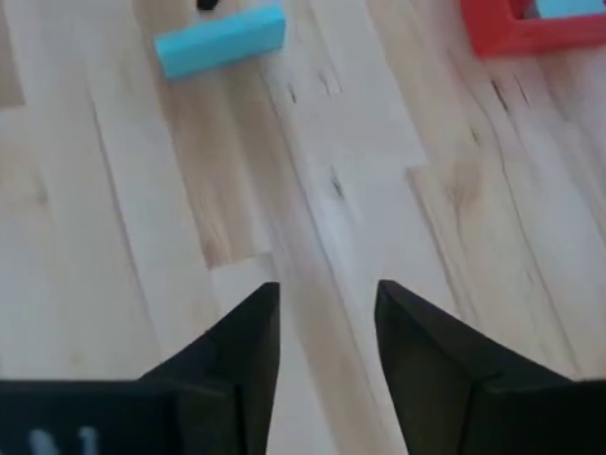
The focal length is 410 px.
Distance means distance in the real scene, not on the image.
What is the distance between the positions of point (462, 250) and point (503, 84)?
0.14 metres

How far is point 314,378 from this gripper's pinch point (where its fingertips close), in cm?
16.6

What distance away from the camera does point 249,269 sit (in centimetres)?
26.5

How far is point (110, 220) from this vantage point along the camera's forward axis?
25.8 centimetres

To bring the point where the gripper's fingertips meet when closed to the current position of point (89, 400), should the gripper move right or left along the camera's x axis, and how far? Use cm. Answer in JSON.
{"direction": "left", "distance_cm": 2.6}

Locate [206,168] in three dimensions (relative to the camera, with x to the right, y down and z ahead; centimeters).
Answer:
(-6.5, -4.0, 27.5)

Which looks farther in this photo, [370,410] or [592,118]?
[592,118]

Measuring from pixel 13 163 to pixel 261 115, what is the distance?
166mm

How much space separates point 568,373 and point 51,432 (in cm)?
33.1

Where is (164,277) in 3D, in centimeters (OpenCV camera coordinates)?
(-8.8, 3.2, 25.6)

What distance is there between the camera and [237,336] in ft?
0.24

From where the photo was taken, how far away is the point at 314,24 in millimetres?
311

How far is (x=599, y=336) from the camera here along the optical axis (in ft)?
0.96

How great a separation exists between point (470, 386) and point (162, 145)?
0.842 ft

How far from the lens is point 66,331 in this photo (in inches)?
9.46

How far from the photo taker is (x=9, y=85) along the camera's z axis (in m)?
0.27

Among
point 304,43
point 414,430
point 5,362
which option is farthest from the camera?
point 304,43

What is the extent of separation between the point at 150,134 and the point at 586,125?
1.091ft

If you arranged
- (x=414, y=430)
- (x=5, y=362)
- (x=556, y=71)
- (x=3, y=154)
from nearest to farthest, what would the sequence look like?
(x=414, y=430)
(x=5, y=362)
(x=3, y=154)
(x=556, y=71)

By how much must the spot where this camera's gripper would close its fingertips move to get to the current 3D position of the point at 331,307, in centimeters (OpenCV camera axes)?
(1.1, 3.3, 15.8)

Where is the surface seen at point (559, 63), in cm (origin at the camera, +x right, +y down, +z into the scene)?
(20.9, -13.3, 33.7)

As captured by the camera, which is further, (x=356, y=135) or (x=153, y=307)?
(x=356, y=135)

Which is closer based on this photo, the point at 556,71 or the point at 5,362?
the point at 5,362

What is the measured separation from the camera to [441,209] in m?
0.29

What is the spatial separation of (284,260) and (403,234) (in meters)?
0.09

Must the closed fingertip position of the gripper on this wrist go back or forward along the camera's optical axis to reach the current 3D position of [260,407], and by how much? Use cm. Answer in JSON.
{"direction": "back", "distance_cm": 3.3}

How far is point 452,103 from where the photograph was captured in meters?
0.31
